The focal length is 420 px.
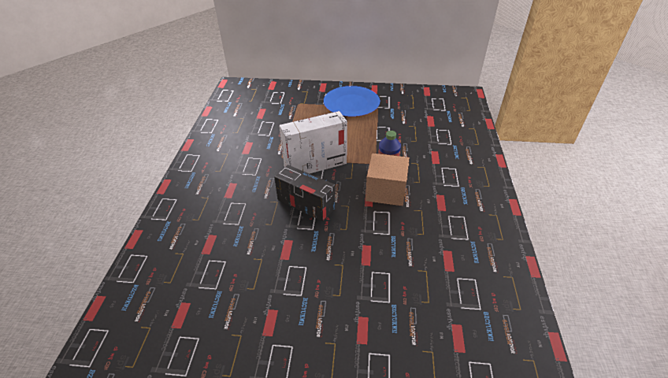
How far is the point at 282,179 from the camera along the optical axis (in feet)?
3.86

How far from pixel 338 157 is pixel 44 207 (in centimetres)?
171.4

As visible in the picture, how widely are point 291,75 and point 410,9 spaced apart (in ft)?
1.93

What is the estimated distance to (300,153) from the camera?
1.27 metres

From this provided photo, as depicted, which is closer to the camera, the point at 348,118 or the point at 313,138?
the point at 313,138

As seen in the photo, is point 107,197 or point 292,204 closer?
point 292,204

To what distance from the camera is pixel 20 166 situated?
2388 millimetres

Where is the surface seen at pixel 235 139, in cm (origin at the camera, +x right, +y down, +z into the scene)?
(-34.8, -17.3, 147.4)

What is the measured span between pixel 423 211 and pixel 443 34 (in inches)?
34.13

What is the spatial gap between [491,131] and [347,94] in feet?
1.87

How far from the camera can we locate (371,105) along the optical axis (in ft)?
5.25

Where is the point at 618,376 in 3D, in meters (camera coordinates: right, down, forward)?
(1.020, 0.670, 1.498)

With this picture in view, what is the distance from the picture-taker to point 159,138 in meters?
2.56

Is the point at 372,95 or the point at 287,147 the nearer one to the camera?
the point at 287,147

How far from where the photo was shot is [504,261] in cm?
108.1

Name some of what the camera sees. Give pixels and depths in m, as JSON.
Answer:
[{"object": "box", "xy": [305, 192], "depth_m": 1.150}, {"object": "plate", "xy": [351, 101], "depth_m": 1.640}]

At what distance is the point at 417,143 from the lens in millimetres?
1446

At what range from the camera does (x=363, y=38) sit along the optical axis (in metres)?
1.74
